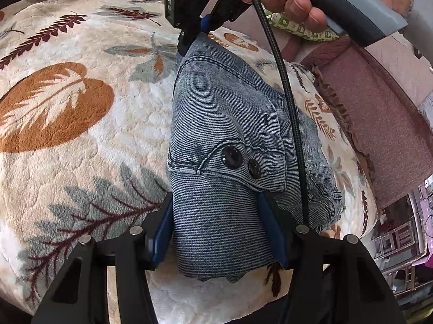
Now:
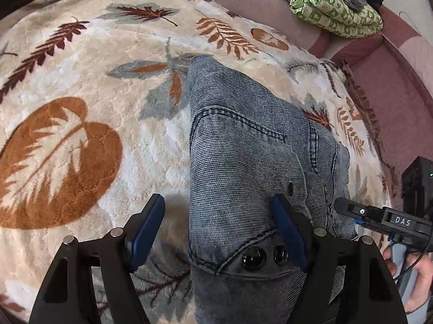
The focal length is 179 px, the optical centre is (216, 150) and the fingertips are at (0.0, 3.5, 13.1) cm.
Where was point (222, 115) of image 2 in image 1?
[200, 60]
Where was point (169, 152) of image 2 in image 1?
[152, 103]
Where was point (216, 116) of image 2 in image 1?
[195, 61]
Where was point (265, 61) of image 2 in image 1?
[236, 53]
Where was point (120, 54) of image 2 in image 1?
[114, 39]
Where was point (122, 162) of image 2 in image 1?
[113, 104]
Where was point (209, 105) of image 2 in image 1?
[191, 56]
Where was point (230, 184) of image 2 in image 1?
[207, 100]
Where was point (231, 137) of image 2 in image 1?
[208, 72]
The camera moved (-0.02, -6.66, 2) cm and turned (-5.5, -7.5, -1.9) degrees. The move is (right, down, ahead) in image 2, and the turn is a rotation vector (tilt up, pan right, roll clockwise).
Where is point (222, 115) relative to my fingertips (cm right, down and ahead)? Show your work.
In image 1: (200, 60)
Lens distortion: too large to triangulate
Depth ≈ 12.2 cm
Right of the camera = (x − centre x) × depth ÷ focal length = (222 − 216) × 12.2 ÷ 179 = 0.4 cm
Down from the camera = (y − centre y) × depth ÷ focal length = (115 − 150) × 12.2 ÷ 179 = -2.4 cm
Offset = (right, down, depth) − fingertips = (0.4, -2.4, 12.2) − (0.0, 3.5, 13.1) = (0.4, -5.9, -0.9) cm
If I closed now, would that point be between the fingertips? no
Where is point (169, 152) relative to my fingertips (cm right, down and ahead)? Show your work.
In image 1: (152, 103)
Lens distortion: small
Corrected for the turn = (152, 103) rotated by (5.5, 7.5, 1.9) degrees = (178, 84)
Disparity in y = 84 − 152 = -68 px
Pixels from centre = 84 − 150 = -66 px
Depth = (focal length × move down − pixels from centre × move ahead) ÷ disparity = (179 × (-6.66) − (-66) × 2) ÷ (-68) = (-1192.14 − (-132)) ÷ (-68) = -1060.14 ÷ (-68) = 15.6 cm
Right of the camera = (x − centre x) × depth ÷ focal length = (169 − 216) × 15.6 ÷ 179 = -4.1 cm
Down from the camera = (y − centre y) × depth ÷ focal length = (152 − 150) × 15.6 ÷ 179 = 0.2 cm
Offset = (right, down, depth) − fingertips = (-4.1, 0.2, 15.6) − (0.0, 3.5, 13.1) = (-4.1, -3.3, 2.5) cm
If I closed now, would that point be between the fingertips? no
